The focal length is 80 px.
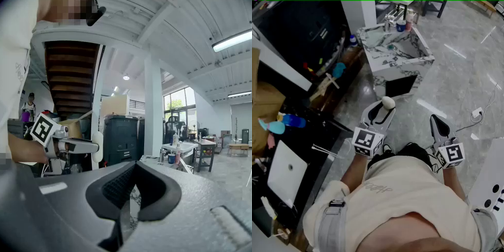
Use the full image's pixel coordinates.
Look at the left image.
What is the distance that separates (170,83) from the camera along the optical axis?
536.5 cm

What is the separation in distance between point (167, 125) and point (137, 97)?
569.4 centimetres

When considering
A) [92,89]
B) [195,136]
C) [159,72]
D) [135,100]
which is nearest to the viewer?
[159,72]

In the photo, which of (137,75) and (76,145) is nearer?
(76,145)

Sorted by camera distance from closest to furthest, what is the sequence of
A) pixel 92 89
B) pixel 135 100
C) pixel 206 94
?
pixel 92 89 → pixel 206 94 → pixel 135 100

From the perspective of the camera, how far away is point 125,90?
20.604 ft

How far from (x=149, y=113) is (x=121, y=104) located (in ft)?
4.468

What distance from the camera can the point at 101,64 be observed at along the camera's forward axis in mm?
1065

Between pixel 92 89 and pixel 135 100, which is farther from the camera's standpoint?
pixel 135 100

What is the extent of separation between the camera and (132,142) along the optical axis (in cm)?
130.3

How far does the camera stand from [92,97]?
7.275 feet

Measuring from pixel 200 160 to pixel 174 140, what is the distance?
3.361 feet

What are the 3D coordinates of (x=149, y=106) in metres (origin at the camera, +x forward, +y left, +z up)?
(1.215, -0.371, 0.318)

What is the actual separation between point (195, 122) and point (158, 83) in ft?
16.351

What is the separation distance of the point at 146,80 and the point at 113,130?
107.7cm

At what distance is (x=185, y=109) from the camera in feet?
15.881

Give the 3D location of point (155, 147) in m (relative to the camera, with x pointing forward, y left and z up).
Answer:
(1.123, -0.451, -0.341)

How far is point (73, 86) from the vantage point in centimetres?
187.8

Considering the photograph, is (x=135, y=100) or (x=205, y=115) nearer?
(x=205, y=115)

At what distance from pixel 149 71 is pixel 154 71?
0.303ft

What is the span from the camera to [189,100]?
4517mm

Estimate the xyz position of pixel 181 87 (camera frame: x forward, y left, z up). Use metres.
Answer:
(4.954, -4.330, 3.111)

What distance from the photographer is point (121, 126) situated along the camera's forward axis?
1205mm
